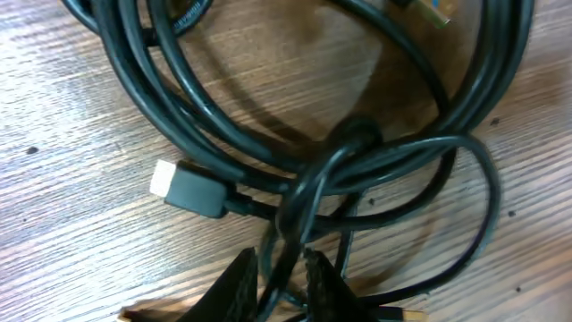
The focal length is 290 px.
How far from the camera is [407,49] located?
12.1 cm

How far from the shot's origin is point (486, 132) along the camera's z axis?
0.497ft

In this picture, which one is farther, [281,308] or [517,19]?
[281,308]

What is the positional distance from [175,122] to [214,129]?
13 mm

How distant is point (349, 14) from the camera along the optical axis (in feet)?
0.372

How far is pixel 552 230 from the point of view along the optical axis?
0.195 metres

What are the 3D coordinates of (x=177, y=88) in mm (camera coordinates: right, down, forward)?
(-39, -26, 103)

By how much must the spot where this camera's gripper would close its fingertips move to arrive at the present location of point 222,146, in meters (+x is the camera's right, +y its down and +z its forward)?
(-0.024, -0.040, 0.019)

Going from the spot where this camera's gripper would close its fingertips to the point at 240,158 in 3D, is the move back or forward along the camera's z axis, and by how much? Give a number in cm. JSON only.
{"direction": "forward", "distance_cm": 2.3}

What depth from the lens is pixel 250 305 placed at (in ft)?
0.290

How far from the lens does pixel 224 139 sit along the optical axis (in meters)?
0.101

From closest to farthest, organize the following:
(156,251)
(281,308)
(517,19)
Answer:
1. (517,19)
2. (156,251)
3. (281,308)

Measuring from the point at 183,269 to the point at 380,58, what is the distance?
0.413ft

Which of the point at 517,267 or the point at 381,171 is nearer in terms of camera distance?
the point at 381,171

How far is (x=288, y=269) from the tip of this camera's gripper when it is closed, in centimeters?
0.7

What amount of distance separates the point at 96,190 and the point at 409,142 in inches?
4.64

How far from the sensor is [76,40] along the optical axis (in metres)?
0.093

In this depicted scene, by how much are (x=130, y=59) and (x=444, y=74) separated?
0.129 metres

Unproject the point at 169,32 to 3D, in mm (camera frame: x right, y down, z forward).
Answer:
(-34, -38, 84)

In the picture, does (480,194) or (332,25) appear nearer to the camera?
(332,25)

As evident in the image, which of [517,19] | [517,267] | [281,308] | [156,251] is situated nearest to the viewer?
[517,19]

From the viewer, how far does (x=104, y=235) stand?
115 millimetres

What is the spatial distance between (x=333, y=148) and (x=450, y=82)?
8.0cm

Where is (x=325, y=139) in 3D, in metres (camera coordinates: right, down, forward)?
(0.017, -0.010, 0.127)

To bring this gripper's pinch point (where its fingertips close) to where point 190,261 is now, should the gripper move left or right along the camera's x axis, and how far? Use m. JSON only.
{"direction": "left", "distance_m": 0.042}

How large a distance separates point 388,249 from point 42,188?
159mm

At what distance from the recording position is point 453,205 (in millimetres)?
162
